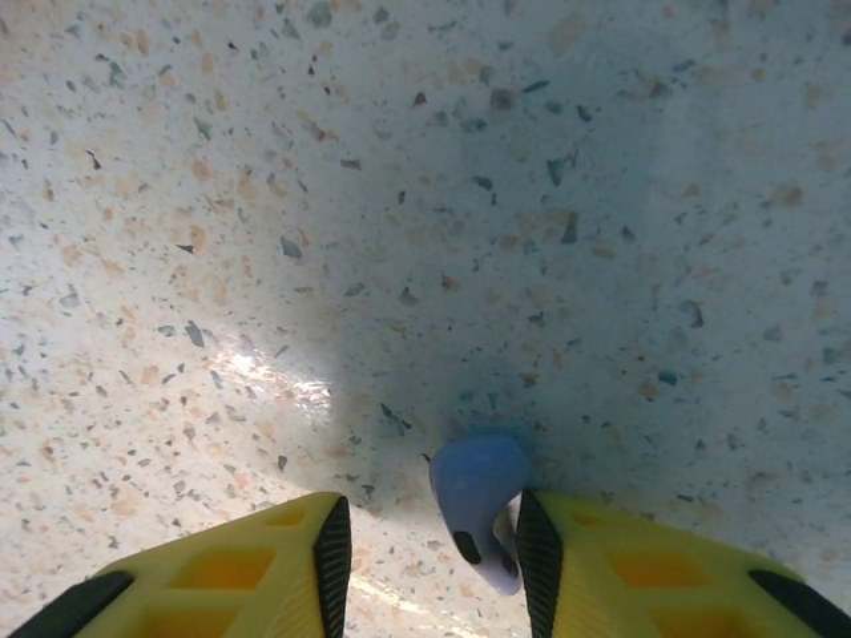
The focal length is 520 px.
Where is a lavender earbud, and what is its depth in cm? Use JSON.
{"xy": [478, 491], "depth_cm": 8.3}
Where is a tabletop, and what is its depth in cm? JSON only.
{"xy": [267, 200], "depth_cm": 8.5}
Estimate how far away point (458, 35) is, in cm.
7.2
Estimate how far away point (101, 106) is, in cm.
8.6
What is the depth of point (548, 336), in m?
0.082
